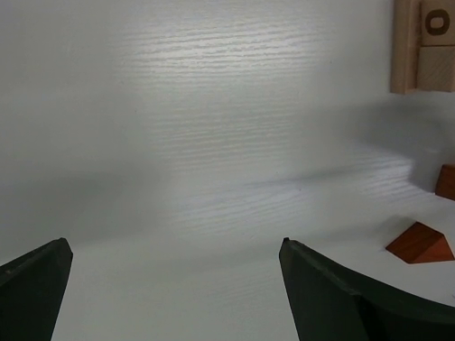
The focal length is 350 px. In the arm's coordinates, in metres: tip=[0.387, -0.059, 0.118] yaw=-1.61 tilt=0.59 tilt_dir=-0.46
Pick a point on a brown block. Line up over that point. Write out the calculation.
Brown block: at (422, 244)
Where the gripper would land: (137, 178)
Offset right in the image ~ 0.256 m
Offset up in the image ~ -0.080 m
Image right, in the arm's axes = (cos(yaw), sin(yaw)) = (cos(-1.61), sin(-1.61)) = (-0.039, -0.999)
Image up, in the arm's axes = (-sin(yaw), cos(yaw)) = (0.999, -0.039)
Move = offset right * image right + offset up * image up = 0.256 * (-0.039, -0.999) + (-0.080) * (0.999, -0.039) = (-0.090, -0.253) m
New position = tip + move = (0.387, -0.059) + (-0.090, -0.253) = (0.297, -0.312) m
Length of the move = sqrt((-0.090)**2 + (-0.253)**2) = 0.269 m
Lined up before the move (within 0.02 m)? 0.269 >= 0.02, so no
